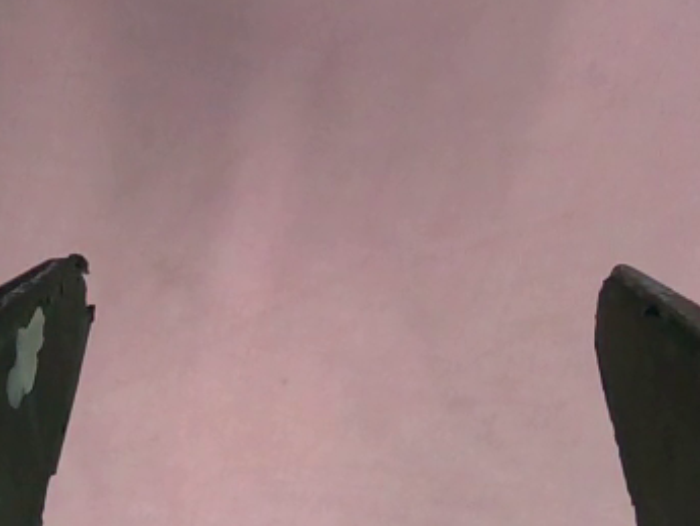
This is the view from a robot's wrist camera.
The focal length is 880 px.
(1) Quick check: how far is the point seen at (433, 53) from point (599, 516)?
Solution: 15.8 cm
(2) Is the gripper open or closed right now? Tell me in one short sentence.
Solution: The gripper is open.
(3) How far is point (45, 181) to point (283, 299)?
Solution: 6.2 cm
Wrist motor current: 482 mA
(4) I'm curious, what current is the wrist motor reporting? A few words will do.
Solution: 482 mA
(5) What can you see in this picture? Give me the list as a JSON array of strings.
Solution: ["pink surface", "left gripper finger", "right gripper finger"]
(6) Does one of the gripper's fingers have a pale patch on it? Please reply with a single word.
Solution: Yes
(7) What margin of depth does point (634, 246) have over the point seen at (433, 53)?
Solution: 4.1 cm
